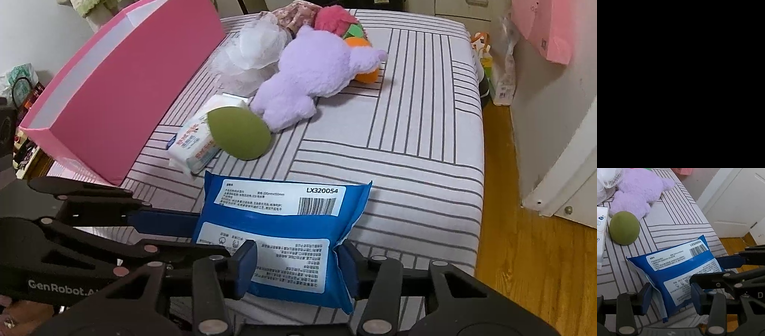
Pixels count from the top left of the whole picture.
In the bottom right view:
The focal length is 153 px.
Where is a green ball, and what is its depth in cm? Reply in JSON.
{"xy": [624, 228], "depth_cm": 17.7}
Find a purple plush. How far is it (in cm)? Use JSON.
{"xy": [638, 192], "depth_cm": 21.7}
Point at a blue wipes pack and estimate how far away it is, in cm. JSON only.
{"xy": [679, 267], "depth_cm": 18.0}
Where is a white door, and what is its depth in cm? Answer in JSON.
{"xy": [760, 185], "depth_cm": 89.6}
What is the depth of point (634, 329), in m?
0.062
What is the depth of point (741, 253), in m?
0.198
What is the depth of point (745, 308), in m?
0.074
